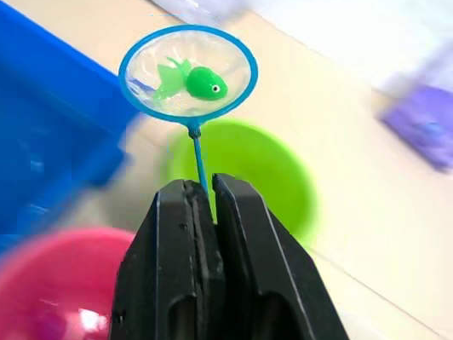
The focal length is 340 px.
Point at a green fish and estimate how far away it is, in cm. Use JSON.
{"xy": [192, 82], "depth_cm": 17.2}
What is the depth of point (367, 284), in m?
0.309
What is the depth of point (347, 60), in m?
0.542
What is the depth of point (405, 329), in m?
0.298
